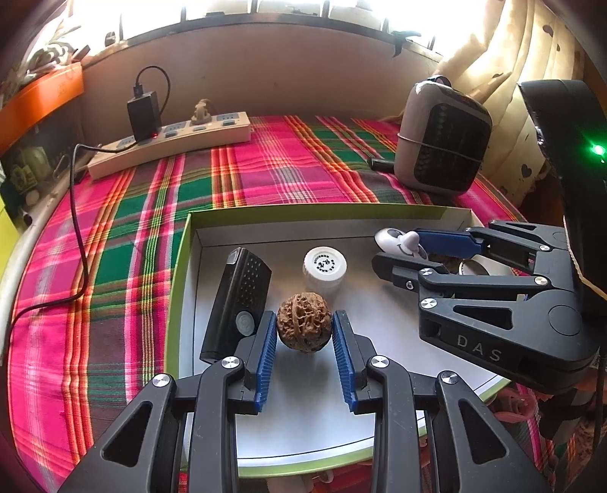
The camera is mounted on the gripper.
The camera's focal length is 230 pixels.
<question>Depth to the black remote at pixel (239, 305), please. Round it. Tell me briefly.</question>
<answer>0.11 m or so.</answer>
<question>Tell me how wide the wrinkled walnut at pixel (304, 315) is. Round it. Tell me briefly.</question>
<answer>About 0.03 m, judging by the image.</answer>
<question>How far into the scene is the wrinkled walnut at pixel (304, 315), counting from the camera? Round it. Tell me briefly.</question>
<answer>Approximately 0.11 m.</answer>
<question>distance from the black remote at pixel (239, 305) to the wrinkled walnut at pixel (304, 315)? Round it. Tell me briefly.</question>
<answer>~0.03 m</answer>
